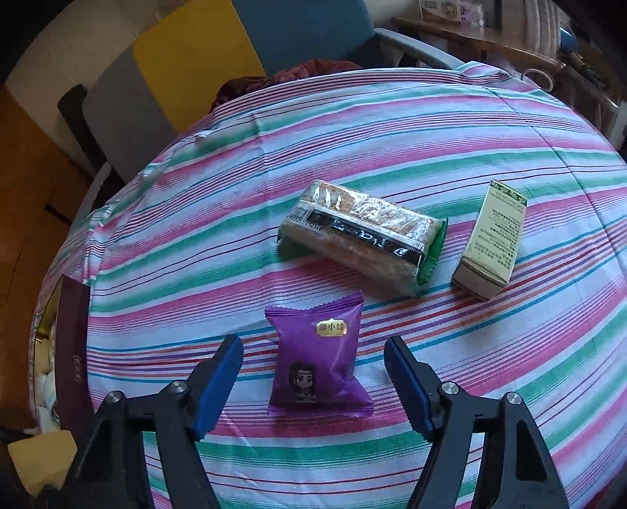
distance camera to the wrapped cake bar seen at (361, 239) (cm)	13.8
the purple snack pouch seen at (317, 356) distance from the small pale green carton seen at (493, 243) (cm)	11.1
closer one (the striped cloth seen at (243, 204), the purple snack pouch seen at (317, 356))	purple snack pouch
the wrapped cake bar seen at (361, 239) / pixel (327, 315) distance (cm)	5.0
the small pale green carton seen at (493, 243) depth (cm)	10.3
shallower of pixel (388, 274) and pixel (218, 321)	pixel (388, 274)
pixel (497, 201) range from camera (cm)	11.1
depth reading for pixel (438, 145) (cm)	17.6
